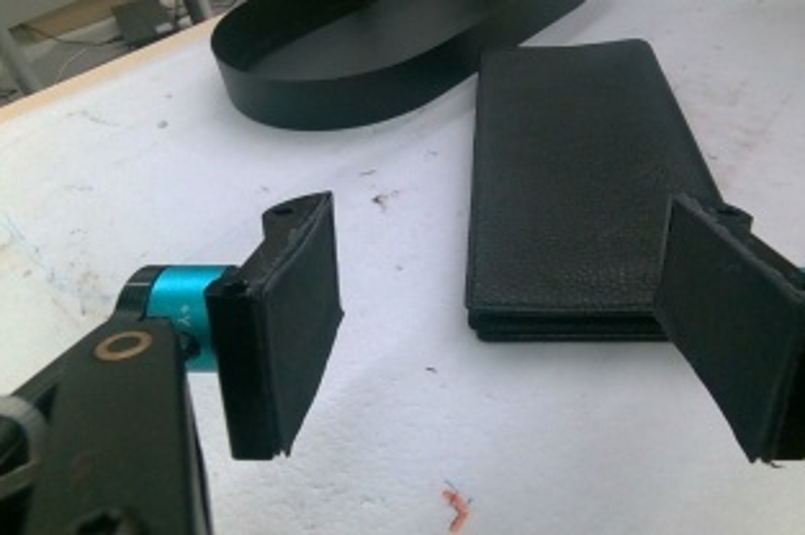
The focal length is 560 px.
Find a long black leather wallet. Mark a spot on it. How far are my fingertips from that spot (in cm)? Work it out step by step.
Where the fingertips would meet: pixel (500, 236), depth: about 11.2 cm
Long black leather wallet: pixel (585, 142), depth: about 24.2 cm
Ahead = object depth - fingertip depth = 24.2 - 11.2 = 13.0 cm
Right of the fingertips: about 4.8 cm
Down from the fingertips: about -3.8 cm
Distance = sqrt(ahead^2 + right^2 + down^2) = sqrt(13.0^2 + 4.8^2 + (-3.8)^2) = 14.4 cm
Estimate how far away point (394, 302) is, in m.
0.209
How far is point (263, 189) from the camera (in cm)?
26.7
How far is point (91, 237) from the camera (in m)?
0.252
